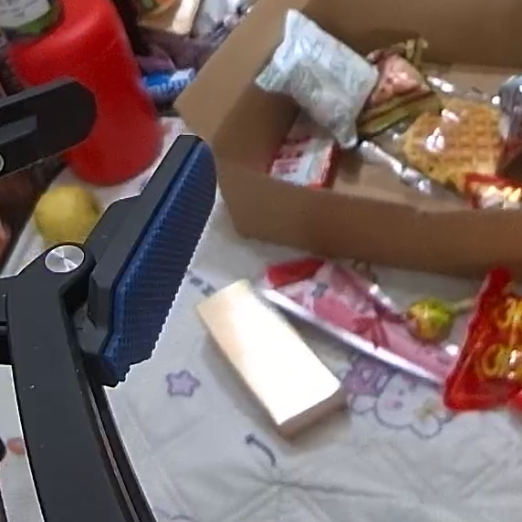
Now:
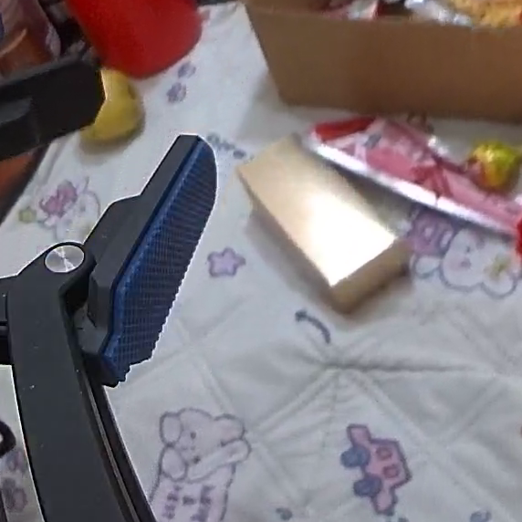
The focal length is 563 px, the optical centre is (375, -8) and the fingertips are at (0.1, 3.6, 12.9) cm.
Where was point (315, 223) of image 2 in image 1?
[264, 365]
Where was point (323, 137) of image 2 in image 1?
[274, 282]
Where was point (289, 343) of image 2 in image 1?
[239, 463]
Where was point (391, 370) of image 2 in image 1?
[329, 492]
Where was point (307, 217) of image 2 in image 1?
[256, 355]
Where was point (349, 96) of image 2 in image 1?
[300, 237]
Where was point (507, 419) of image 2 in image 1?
out of view
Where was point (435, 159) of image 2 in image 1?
[376, 309]
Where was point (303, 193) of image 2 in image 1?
[254, 332]
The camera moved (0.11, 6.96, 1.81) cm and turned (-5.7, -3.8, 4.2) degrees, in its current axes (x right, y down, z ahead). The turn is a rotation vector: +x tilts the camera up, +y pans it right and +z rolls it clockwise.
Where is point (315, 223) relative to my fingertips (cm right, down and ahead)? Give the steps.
Same point in image 1: (264, 365)
Lens distortion: too large to triangulate
Depth by eye ~ 26.3 cm
Right of the camera ~ -3.0 cm
Down from the camera ~ 11.5 cm
From the fingertips = (right, down, depth) - fingertips = (-3.0, 11.5, 26.3) - (0.1, 3.6, 12.9) = (-3.1, 7.9, 13.4) cm
Would closing now pinch that exact spot? no
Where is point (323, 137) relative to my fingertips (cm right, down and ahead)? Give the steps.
Same point in image 1: (274, 282)
Lens distortion: too large to triangulate
Depth by eye ~ 31.9 cm
Right of the camera ~ -3.0 cm
Down from the camera ~ 8.4 cm
From the fingertips = (right, down, depth) - fingertips = (-3.0, 8.4, 31.9) - (0.1, 3.6, 12.9) = (-3.1, 4.8, 19.0) cm
Would closing now pinch that exact spot? no
